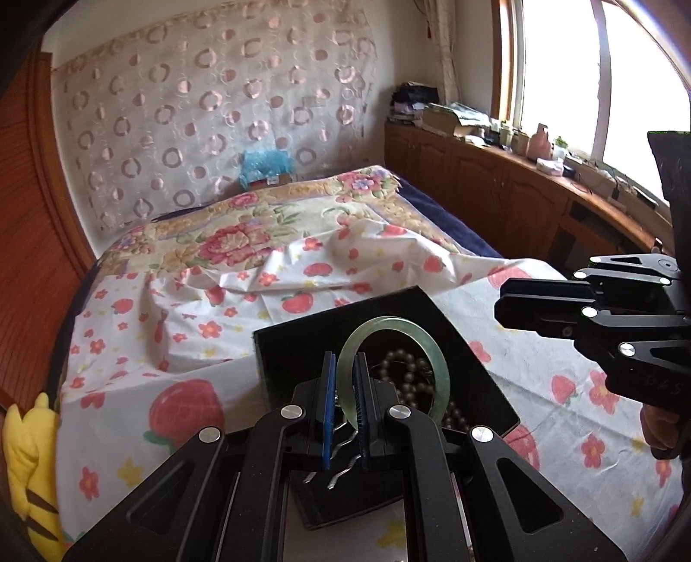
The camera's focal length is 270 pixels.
> So how far is the black jewelry box near (x=462, y=367) from the surface at (x=444, y=375) (cm)? Leave out the unit.
4.1
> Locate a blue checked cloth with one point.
not visible
> Does this frame include the bed?
yep
